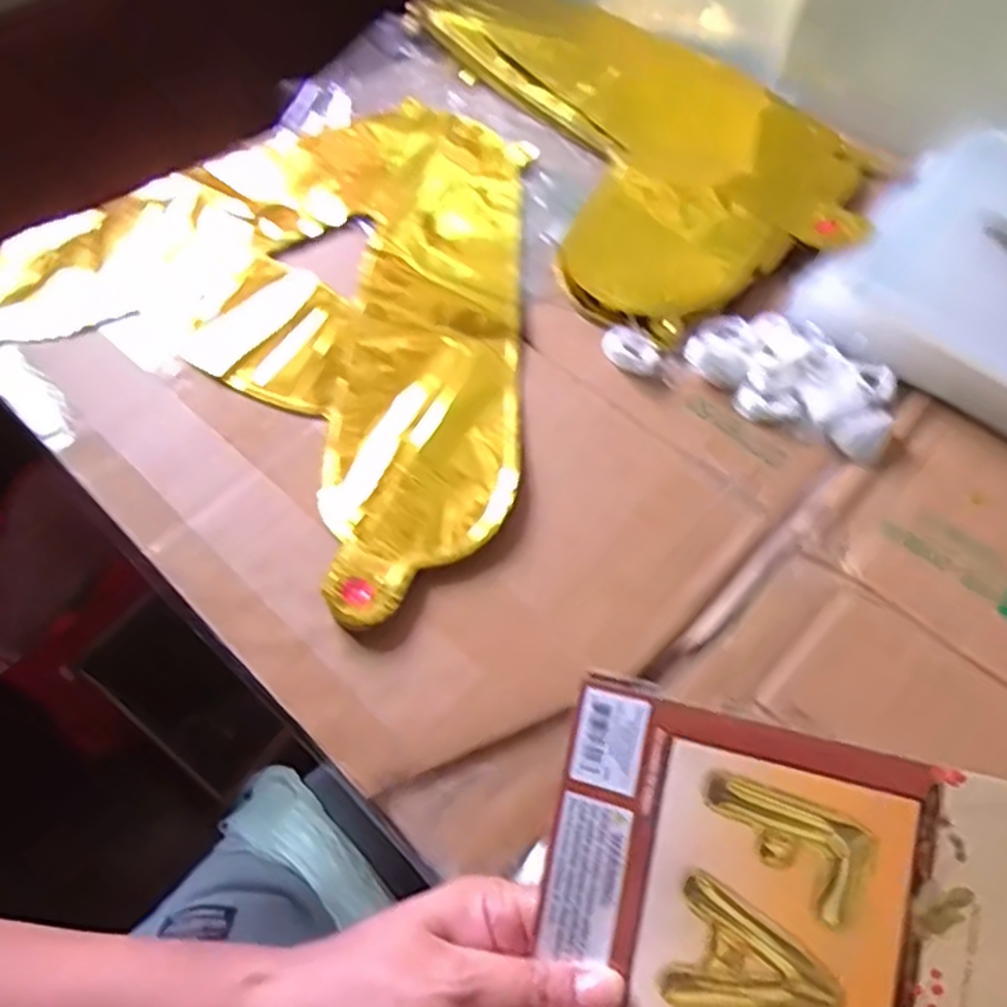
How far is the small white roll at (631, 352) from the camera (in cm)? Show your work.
Edges: (604, 333), (660, 371)
Real size ≈ 4.0 cm
Size in the image = √((660 − 604)² + (371 − 333)²) = 68 px
Focal length ≈ 830 px
Depth = focal length × real size ÷ size in the image = 830 × 4.0 ÷ 68 = 48.8 cm
